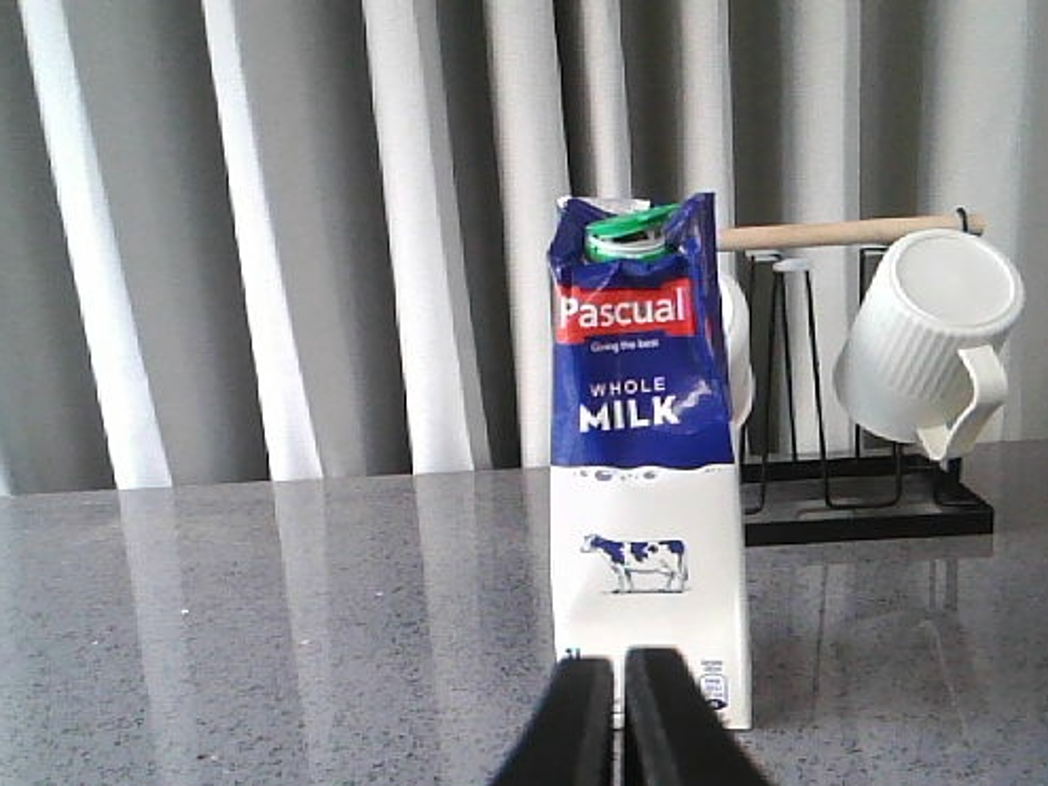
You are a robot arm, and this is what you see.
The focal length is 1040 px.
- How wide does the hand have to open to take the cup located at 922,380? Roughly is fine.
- Approximately 84 mm
